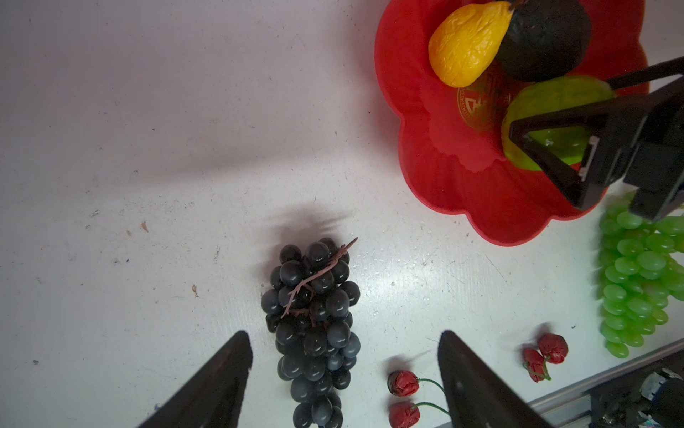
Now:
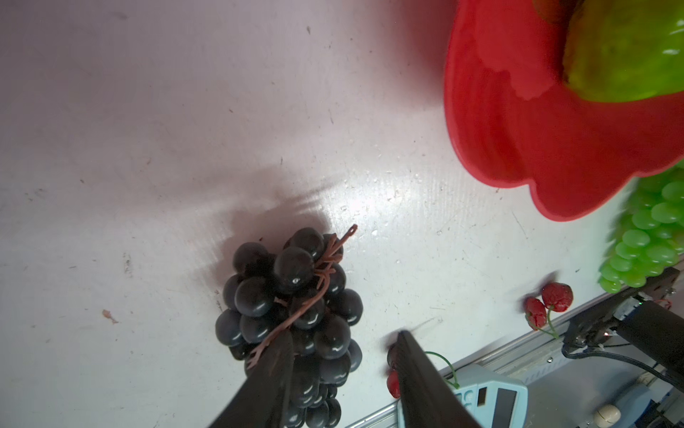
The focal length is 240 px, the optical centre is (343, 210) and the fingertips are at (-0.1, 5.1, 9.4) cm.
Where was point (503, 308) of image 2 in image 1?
[501, 355]
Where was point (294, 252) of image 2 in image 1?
[318, 243]
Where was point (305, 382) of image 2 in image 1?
[317, 343]
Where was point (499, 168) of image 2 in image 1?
[443, 202]
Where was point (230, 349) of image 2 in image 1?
[267, 321]
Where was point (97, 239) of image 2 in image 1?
[206, 234]
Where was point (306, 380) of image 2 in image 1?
[318, 342]
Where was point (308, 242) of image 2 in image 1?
[326, 241]
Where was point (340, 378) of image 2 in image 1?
[341, 343]
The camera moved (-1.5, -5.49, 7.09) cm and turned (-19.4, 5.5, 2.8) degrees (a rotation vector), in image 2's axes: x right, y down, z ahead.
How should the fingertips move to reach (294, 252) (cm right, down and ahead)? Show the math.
In image 1: (318, 243)
Lens distortion: small
Without the rotation = (318, 243) rotated by (19.4, -5.5, -2.8) degrees = (293, 163)
Shift in y = 163 - 252 = -89 px
Pixels from centre = 163 - 210 = -47 px
Depth = (focal length · move down - pixels from centre · move ahead) / shift = (240 · (-5.49) - (-47) · 7.09) / (-89) = (-1317.6 - (-333.23)) / (-89) = -984.37 / (-89) = 11.1 cm
Right of the camera = (x - centre x) · depth / focal length = (294 - 343) · 11.1 / 240 = -2.3 cm
Down from the camera = (y - centre y) · depth / focal length = (252 - 210) · 11.1 / 240 = 1.9 cm
Offset = (right, down, depth) - fingertips = (-2.3, 1.9, 11.1) - (-0.1, 5.1, 9.4) = (-2.2, -3.2, 1.7) cm
Would the fingertips close on that exact spot? no
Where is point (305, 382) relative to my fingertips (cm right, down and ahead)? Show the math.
In image 1: (317, 343)
Lens distortion: small
Without the rotation = (317, 343) rotated by (19.4, -5.5, -2.8) degrees = (302, 253)
Shift in y = 253 - 382 = -129 px
Pixels from centre = 253 - 210 = 43 px
Depth = (focal length · move down - pixels from centre · move ahead) / shift = (240 · (-5.49) - 43 · 7.09) / (-129) = (-1317.6 - 304.87) / (-129) = -1622.47 / (-129) = 12.6 cm
Right of the camera ≈ -2.0 cm
Down from the camera ≈ 8.5 cm
Offset = (right, down, depth) - fingertips = (-2.0, 8.5, 12.6) - (-0.1, 5.1, 9.4) = (-1.9, 3.4, 3.2) cm
Would the fingertips close on that exact spot? no
